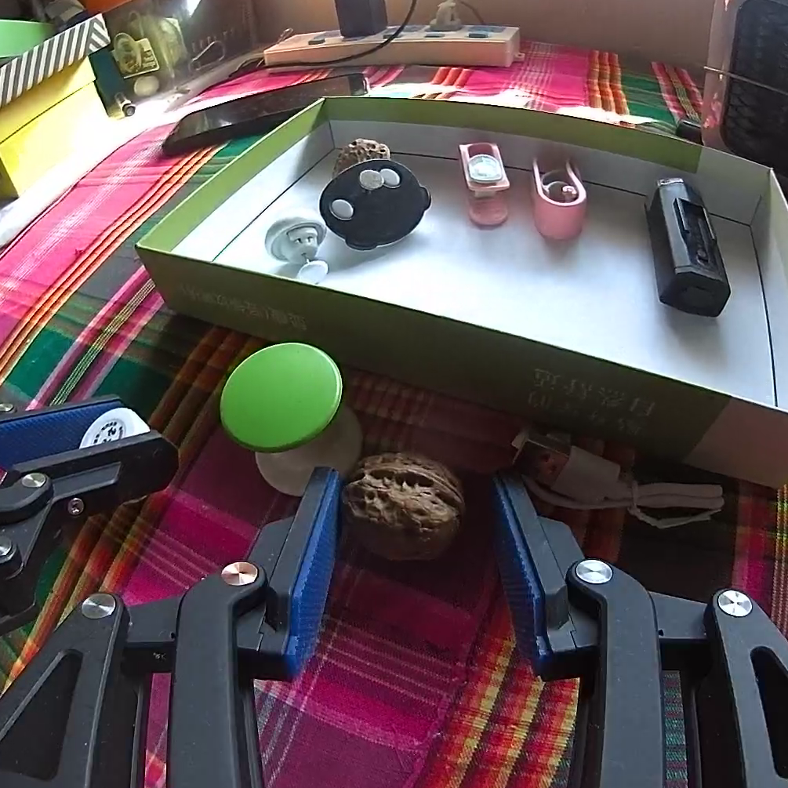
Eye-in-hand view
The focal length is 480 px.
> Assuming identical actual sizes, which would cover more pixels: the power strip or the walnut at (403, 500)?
The walnut.
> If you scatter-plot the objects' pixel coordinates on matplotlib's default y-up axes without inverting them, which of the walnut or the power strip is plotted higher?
The walnut.
